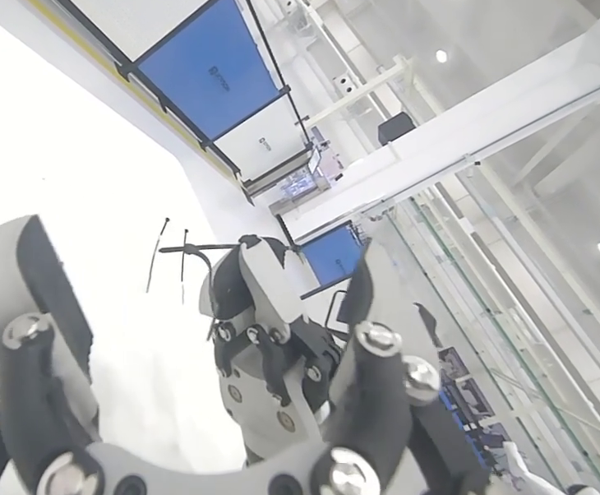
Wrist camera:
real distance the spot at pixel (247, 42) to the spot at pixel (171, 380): 248 cm
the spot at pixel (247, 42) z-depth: 238 cm
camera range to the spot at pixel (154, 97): 245 cm
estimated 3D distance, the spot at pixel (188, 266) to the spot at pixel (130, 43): 204 cm
